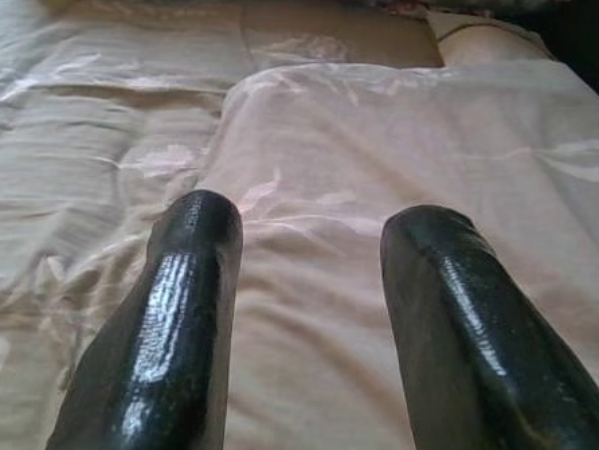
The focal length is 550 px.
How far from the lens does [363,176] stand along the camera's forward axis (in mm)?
407

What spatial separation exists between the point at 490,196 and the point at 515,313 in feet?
1.12

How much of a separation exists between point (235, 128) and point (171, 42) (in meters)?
0.34

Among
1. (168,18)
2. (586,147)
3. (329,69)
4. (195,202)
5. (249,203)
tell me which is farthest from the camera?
(168,18)

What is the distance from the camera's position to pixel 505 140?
0.45 meters

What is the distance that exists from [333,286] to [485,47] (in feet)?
1.88

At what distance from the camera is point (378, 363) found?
284 mm

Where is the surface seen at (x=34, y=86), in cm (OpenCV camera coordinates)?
(-32.7, -17.0, 63.7)

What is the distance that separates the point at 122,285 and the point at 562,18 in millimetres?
820

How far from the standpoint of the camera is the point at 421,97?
1.641ft

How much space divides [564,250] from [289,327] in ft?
0.61

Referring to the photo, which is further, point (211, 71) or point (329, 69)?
point (211, 71)

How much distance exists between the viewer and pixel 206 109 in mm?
651

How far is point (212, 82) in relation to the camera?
0.69 metres

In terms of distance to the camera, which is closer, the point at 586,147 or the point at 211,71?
the point at 586,147

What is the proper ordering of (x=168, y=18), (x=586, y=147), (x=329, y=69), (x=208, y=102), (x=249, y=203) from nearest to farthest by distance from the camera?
(x=249, y=203), (x=586, y=147), (x=329, y=69), (x=208, y=102), (x=168, y=18)

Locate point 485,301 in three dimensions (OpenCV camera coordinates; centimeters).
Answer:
(2.4, 1.0, 7.1)

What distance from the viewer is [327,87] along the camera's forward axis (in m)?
0.51

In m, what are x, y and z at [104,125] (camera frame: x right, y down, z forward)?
(-0.225, -0.115, 0.604)

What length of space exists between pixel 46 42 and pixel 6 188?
0.31m

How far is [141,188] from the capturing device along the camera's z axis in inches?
21.11

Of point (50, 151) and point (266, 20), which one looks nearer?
point (50, 151)

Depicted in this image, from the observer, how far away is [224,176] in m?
0.44
